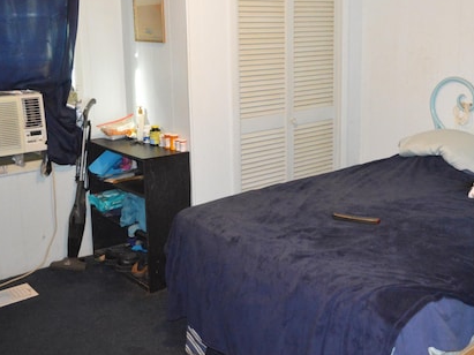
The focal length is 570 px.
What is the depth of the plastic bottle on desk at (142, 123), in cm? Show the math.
Endpoints: (141, 105), (141, 141)
Physical size: about 24.1 cm
Size in the image = 141 - 105 = 36 px
Distance from the camera = focal length * physical size / size in the image = 570 * 24.1 / 36 = 381.6 cm
